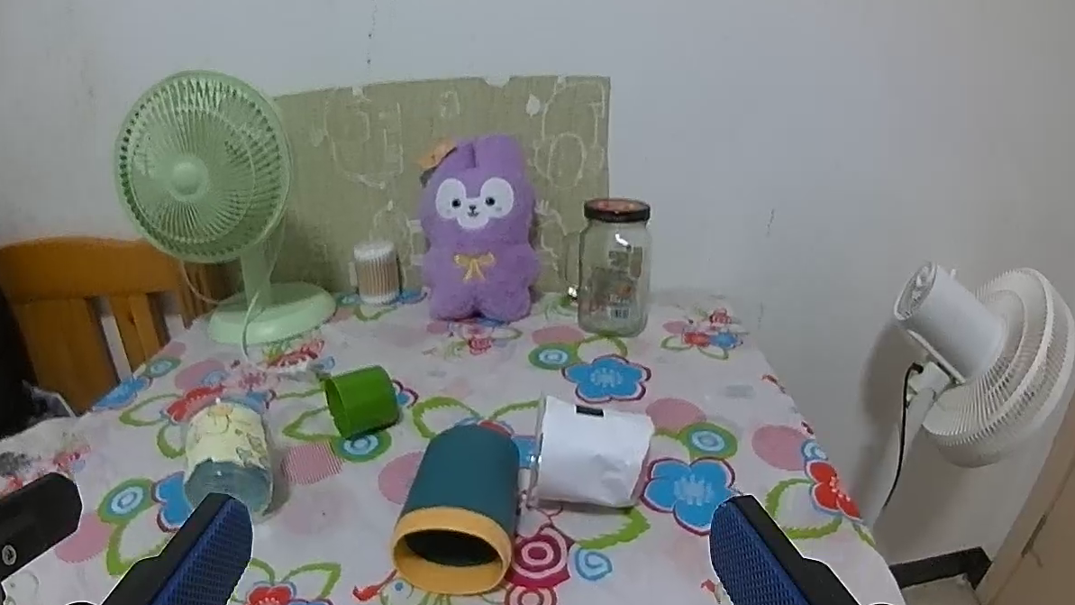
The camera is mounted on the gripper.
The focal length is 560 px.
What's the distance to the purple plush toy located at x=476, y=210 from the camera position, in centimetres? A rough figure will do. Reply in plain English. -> In this image, the depth of the purple plush toy located at x=476, y=210 is roughly 62 cm.
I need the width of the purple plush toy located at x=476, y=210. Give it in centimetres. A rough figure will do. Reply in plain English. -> A gripper closing on the purple plush toy located at x=476, y=210 needs an opening of about 12 cm.
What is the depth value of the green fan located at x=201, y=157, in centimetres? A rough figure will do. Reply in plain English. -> The depth of the green fan located at x=201, y=157 is 50 cm.
